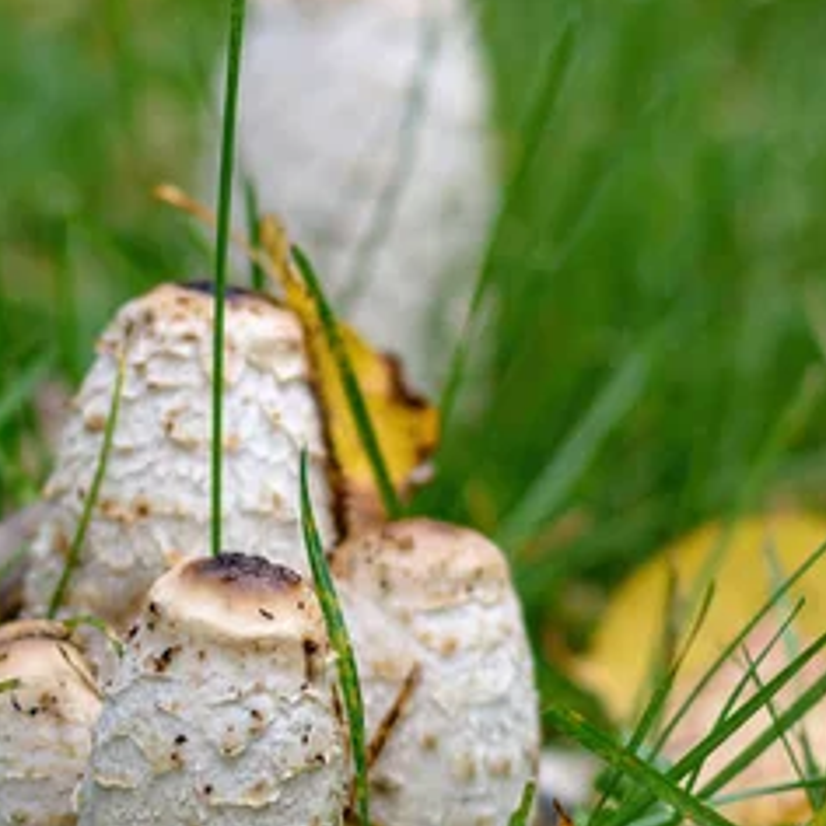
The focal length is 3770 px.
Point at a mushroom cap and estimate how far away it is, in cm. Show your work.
Location: (173, 449)
Opposite edges: (40, 610), (285, 309)
Apparent size = √((285 − 40)² + (610 − 309)²) = 388 px
Actual size ≈ 6.3 cm
Depth = focal length × actual size ÷ apparent size = 3770 × 6.3 ÷ 388 = 61.2 cm
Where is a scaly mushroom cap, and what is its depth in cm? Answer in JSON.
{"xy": [204, 817], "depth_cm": 55.6}
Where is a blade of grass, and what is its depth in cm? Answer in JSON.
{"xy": [229, 166], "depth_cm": 58.0}
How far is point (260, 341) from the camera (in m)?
0.61
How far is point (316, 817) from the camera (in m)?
0.56
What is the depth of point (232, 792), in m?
0.55
